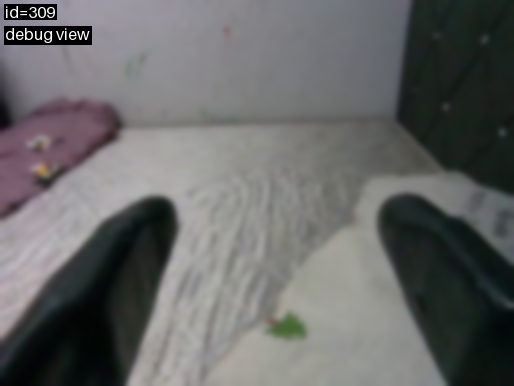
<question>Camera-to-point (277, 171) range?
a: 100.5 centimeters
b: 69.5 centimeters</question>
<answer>a</answer>
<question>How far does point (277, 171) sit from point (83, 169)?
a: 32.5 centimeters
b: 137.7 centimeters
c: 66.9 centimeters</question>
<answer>c</answer>
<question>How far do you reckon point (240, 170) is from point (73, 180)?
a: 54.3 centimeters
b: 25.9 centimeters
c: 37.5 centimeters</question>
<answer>a</answer>
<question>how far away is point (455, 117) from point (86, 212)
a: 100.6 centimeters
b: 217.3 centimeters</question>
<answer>a</answer>
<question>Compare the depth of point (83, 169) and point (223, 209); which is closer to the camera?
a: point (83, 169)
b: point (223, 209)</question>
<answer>b</answer>
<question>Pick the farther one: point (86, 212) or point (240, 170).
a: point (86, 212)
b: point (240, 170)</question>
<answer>b</answer>
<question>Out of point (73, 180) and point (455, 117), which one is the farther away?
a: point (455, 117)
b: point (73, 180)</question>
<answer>b</answer>
